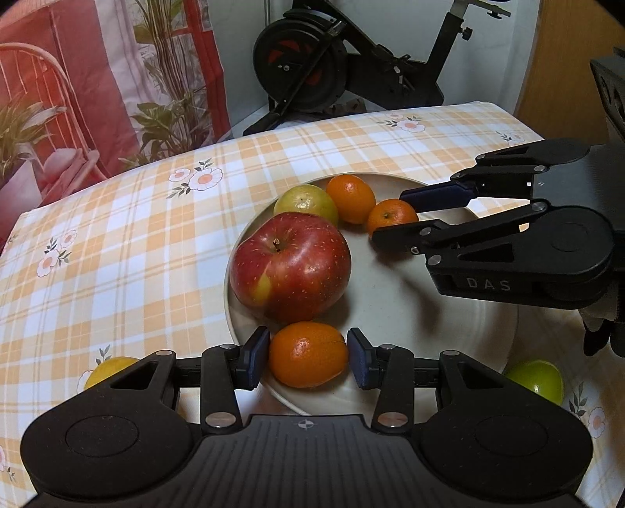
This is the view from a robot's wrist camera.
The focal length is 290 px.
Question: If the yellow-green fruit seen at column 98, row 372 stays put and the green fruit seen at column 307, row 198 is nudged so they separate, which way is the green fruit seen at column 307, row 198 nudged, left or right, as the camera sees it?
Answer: right

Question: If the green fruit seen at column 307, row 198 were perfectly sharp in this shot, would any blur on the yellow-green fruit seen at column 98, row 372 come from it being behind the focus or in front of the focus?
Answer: in front of the focus

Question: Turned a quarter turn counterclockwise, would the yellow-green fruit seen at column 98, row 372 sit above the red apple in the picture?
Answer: no

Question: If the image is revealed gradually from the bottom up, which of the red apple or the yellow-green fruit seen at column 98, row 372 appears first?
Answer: the yellow-green fruit

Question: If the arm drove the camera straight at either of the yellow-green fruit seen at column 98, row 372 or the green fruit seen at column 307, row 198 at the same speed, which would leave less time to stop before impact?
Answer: the yellow-green fruit

